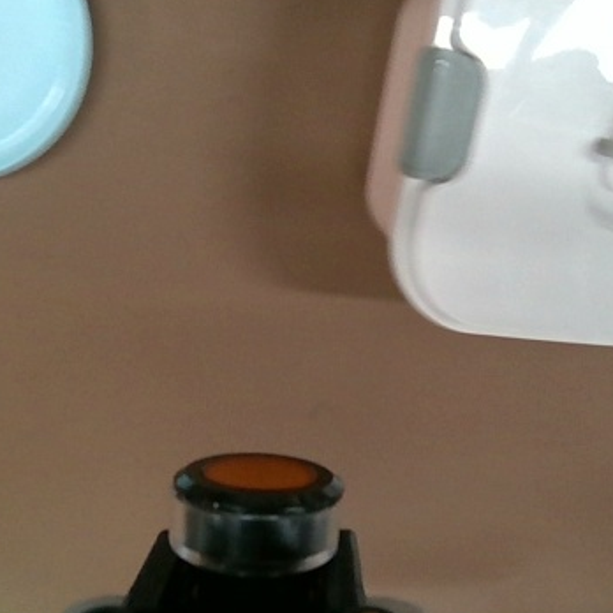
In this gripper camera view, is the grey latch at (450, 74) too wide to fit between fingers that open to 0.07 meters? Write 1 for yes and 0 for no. 0
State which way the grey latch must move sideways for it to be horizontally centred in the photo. left
